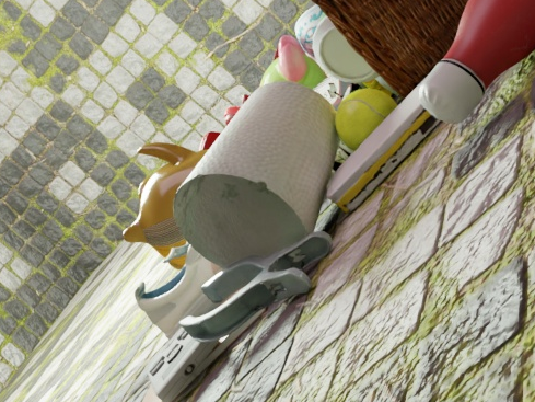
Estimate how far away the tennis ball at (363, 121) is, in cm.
99.0
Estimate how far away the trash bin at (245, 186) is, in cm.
98.1
